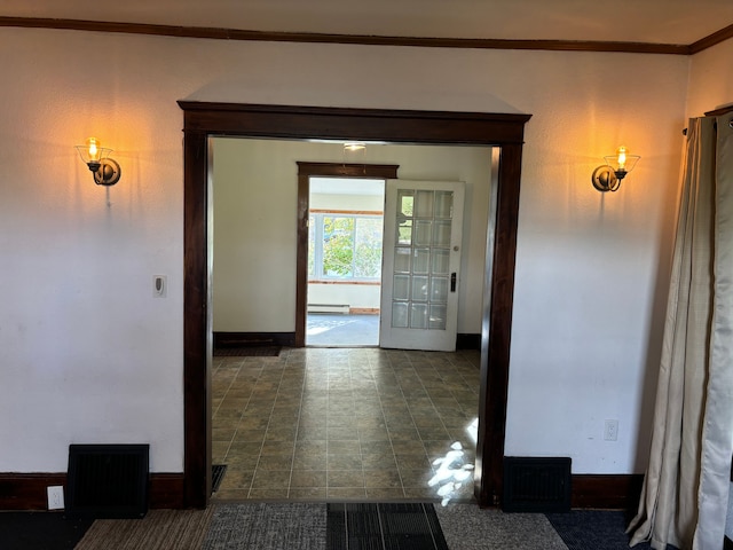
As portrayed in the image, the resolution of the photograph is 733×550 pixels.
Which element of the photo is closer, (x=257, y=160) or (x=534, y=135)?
(x=534, y=135)

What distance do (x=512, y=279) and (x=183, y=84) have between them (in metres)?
1.97

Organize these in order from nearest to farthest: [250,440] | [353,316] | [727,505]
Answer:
[727,505], [250,440], [353,316]

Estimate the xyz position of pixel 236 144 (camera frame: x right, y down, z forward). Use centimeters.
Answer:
(-156, -156, 573)

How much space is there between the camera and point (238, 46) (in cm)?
241

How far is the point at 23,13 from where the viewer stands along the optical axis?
225 cm

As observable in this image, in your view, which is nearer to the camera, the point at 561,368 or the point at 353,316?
the point at 561,368

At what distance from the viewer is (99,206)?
95.9 inches

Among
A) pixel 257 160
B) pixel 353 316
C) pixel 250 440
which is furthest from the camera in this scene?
pixel 353 316

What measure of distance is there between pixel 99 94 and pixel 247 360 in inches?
139

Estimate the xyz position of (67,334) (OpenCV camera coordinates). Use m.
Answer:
(-1.56, 0.31, 2.49)

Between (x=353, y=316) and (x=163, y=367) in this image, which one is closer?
(x=163, y=367)

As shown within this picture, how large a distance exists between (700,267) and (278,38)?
2312mm

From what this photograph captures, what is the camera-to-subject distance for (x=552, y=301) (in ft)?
8.54

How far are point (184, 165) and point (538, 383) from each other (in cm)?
221

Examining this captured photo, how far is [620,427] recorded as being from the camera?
106 inches

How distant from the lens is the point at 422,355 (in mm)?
5805

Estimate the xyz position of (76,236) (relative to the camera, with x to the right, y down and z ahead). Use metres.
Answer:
(-1.48, -0.20, 2.45)

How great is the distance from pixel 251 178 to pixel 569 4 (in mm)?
4401

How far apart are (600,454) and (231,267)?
4510 millimetres

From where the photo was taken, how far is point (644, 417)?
8.77ft

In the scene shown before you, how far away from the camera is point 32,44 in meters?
2.35

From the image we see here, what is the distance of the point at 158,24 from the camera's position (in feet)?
7.66
